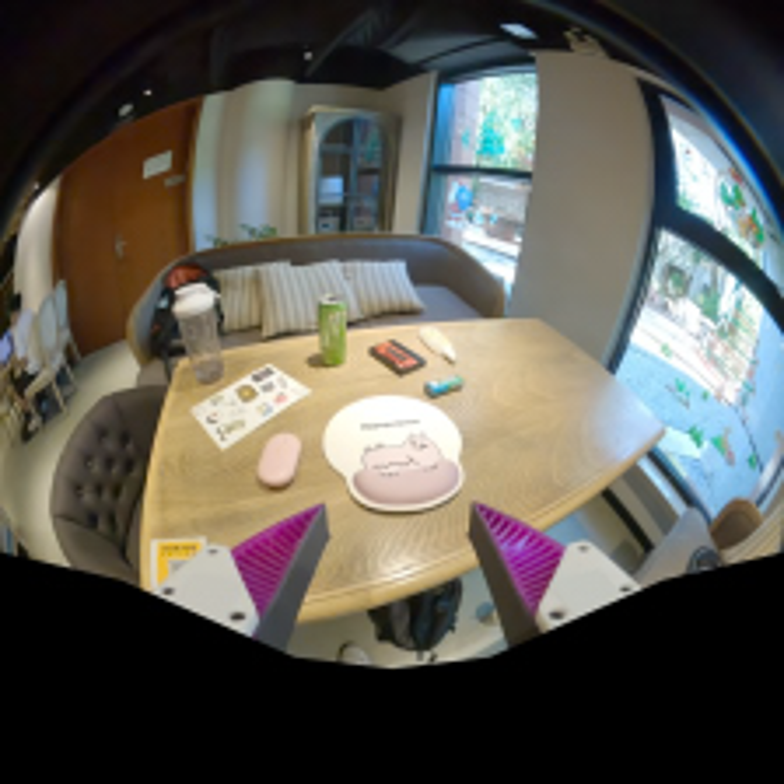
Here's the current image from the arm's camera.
Operator: Scanning the photo from top to bottom, which of the green bottle near (x=334, y=330) or the pinkish mouse would you reach first?
Robot: The green bottle
Operator: If this photo were flipped upside down, would the green bottle near (x=334, y=330) appear above the pinkish mouse?
Robot: No
